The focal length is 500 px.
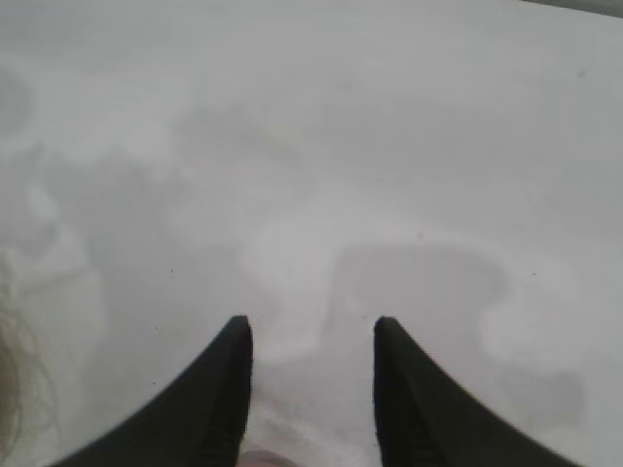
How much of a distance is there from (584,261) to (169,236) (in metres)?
0.218

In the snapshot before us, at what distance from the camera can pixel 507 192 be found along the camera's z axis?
26.2cm

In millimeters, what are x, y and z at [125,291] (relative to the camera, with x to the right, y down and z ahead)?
(-108, 39, 285)

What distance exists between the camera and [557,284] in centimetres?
24.2

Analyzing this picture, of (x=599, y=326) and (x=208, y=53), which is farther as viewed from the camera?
(x=208, y=53)

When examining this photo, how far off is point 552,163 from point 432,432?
0.754 ft

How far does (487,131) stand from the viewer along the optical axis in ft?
0.914

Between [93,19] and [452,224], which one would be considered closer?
[452,224]

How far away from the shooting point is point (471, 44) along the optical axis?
298 mm

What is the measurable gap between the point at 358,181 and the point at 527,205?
0.288 ft

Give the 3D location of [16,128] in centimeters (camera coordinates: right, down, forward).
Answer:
(-19.8, -6.2, 33.4)

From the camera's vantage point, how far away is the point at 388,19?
0.312 m

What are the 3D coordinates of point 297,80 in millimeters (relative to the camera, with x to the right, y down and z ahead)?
(-11, -88, 309)

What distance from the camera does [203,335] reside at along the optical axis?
0.885 ft

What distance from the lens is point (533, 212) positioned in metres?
0.254

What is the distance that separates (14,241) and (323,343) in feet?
0.667

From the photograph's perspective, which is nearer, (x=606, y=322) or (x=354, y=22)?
(x=606, y=322)

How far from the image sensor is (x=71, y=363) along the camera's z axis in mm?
281

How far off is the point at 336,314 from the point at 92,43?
24.8cm

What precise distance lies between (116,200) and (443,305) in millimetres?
200

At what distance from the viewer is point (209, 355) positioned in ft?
0.323
